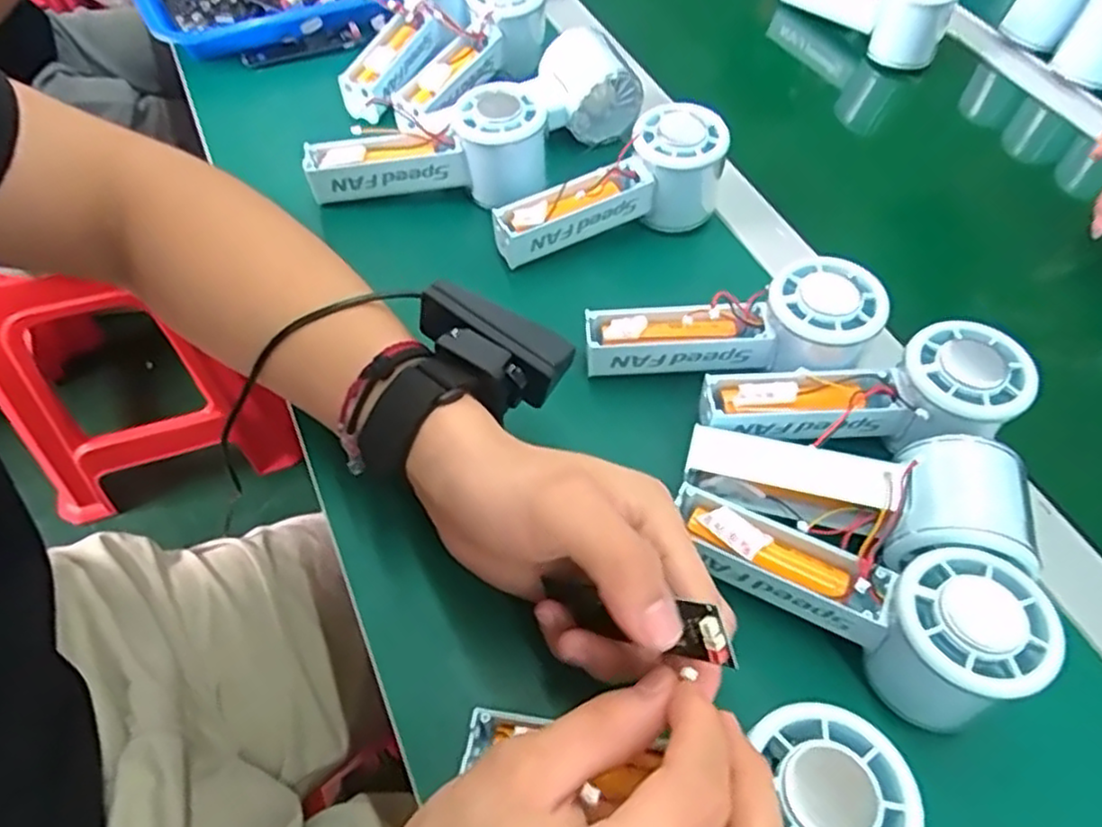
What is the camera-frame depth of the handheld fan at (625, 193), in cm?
43.9
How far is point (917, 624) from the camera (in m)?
0.278
